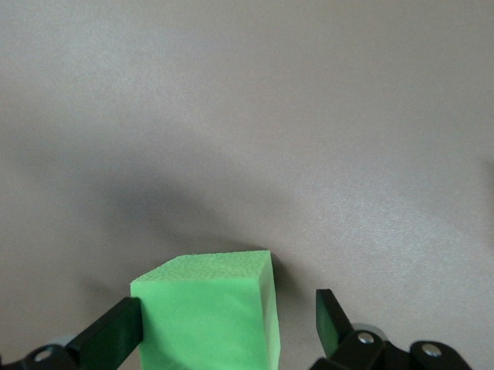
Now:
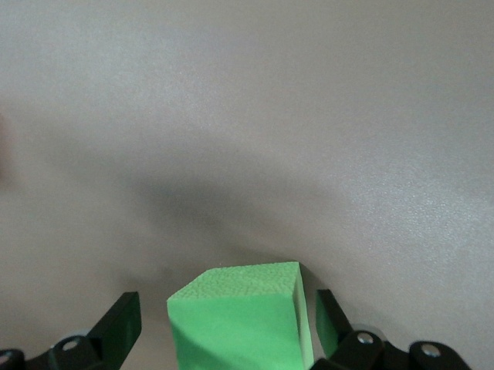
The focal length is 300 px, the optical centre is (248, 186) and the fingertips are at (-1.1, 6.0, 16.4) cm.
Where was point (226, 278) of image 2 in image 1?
[195, 264]
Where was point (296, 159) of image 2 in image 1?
[276, 163]
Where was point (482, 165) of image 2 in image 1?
[443, 188]
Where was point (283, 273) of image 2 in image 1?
[253, 260]
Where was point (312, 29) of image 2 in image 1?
[305, 40]
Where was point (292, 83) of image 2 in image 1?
[281, 89]
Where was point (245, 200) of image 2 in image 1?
[222, 197]
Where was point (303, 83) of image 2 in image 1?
[291, 91]
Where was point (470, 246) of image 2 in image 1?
[427, 261]
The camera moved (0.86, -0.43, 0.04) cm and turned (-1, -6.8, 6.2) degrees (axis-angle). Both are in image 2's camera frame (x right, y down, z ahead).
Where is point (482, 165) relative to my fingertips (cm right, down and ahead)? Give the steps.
Same point in image 1: (443, 188)
Lens distortion: small
Corrected for the turn = (443, 188) rotated by (1, 6.8, -6.2) degrees = (497, 158)
Disparity in x = 497 - 482 = 15 px
Pixels from centre = 497 - 248 = 249 px
Depth = (focal length * move right - pixels from centre * move ahead) / disparity = (300 * 0.86 - 249 * 0.04) / 15 = (258 - 9.96) / 15 = 248.04 / 15 = 16.5 cm
Right of the camera = (x - centre x) * depth / focal length = (482 - 248) * 16.5 / 300 = 12.9 cm
Down from the camera = (y - centre y) * depth / focal length = (165 - 186) * 16.5 / 300 = -1.2 cm
Offset = (right, down, depth) - fingertips = (12.9, -1.2, 16.5) - (-1.1, 6.0, 16.4) = (14.0, -7.2, 0.1) cm
Would closing now pinch that exact spot? no
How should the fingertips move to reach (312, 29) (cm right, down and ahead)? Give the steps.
Same point in image 1: (305, 40)
Lens distortion: small
Corrected for the turn = (305, 40) rotated by (1, 6.8, -6.2) degrees = (326, 22)
Disparity in x = 326 - 312 = 14 px
Pixels from centre = 326 - 248 = 78 px
Depth = (focal length * move right - pixels from centre * move ahead) / disparity = (300 * 0.86 - 78 * 0.04) / 14 = (258 - 3.12) / 14 = 254.88 / 14 = 18.2 cm
Right of the camera = (x - centre x) * depth / focal length = (312 - 248) * 18.2 / 300 = 3.9 cm
Down from the camera = (y - centre y) * depth / focal length = (29 - 186) * 18.2 / 300 = -9.5 cm
Offset = (right, down, depth) - fingertips = (3.9, -9.5, 18.2) - (-1.1, 6.0, 16.4) = (5.0, -15.5, 1.8) cm
Would closing now pinch that exact spot? no
